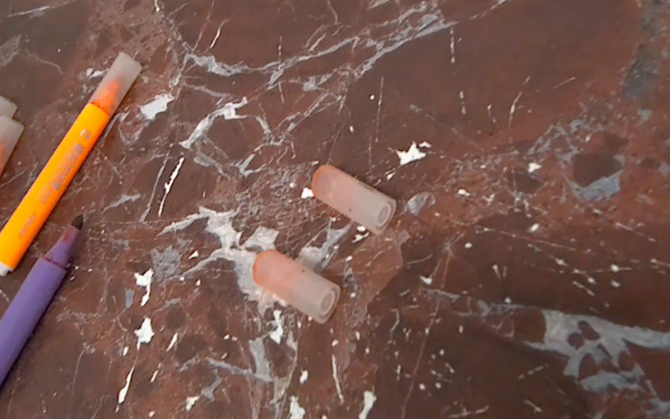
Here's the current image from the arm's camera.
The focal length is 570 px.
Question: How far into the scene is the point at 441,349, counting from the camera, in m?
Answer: approximately 0.223 meters

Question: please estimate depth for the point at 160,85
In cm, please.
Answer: approximately 33.1 centimeters

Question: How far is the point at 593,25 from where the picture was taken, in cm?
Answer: approximately 25.6 centimeters

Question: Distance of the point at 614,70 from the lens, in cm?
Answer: approximately 24.5 centimeters

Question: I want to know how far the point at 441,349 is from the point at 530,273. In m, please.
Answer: approximately 0.043 meters

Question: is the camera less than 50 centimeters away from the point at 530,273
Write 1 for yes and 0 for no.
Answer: 1

